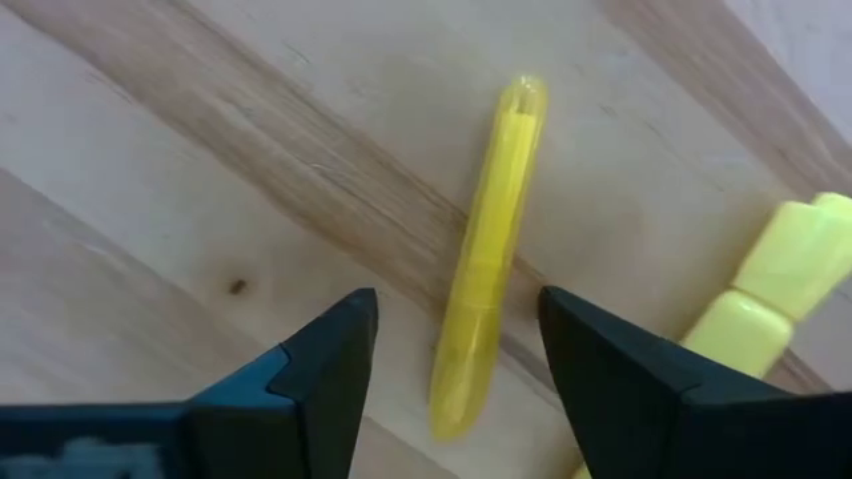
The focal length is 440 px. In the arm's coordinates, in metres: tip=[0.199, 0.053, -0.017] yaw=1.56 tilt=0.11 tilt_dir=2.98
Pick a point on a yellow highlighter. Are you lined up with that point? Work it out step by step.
Yellow highlighter: at (466, 359)
Going straight down, the gripper lands at: (465, 309)
Gap right in the picture ≈ 0.000 m
Gap up in the picture ≈ -0.010 m
Picture right, in the arm's axes = (cos(yaw), sin(yaw)) = (cos(1.56), sin(1.56)) = (0.011, 1.000)
Picture up, in the arm's axes = (-sin(yaw), cos(yaw)) = (-1.000, 0.011)
Move = gap right × picture right + gap up × picture up = 0.000 × (0.011, 1.000) + (-0.010) × (-1.000, 0.011) = (0.010, 0.000) m
Target = tip + move = (0.199, 0.053) + (0.010, 0.000) = (0.209, 0.053) m
Length of the move = √(0.010² + 0.000²) = 0.010 m
Lined up (within 0.02 m)? 0.010 < 0.02, so yes
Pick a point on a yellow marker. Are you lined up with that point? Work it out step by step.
Yellow marker: at (796, 264)
Going straight down, the gripper lands at: (465, 309)
Gap right in the picture ≈ 0.076 m
Gap up in the picture ≈ 0.015 m
Picture right, in the arm's axes = (cos(yaw), sin(yaw)) = (cos(1.56), sin(1.56)) = (0.011, 1.000)
Picture up, in the arm's axes = (-sin(yaw), cos(yaw)) = (-1.000, 0.011)
Move = gap right × picture right + gap up × picture up = 0.076 × (0.011, 1.000) + 0.015 × (-1.000, 0.011) = (-0.014, 0.076) m
Target = tip + move = (0.199, 0.053) + (-0.014, 0.076) = (0.185, 0.129) m
Length of the move = √((-0.014)² + 0.076²) = 0.077 m
Lined up (within 0.02 m)? 0.077 ≥ 0.02, so no
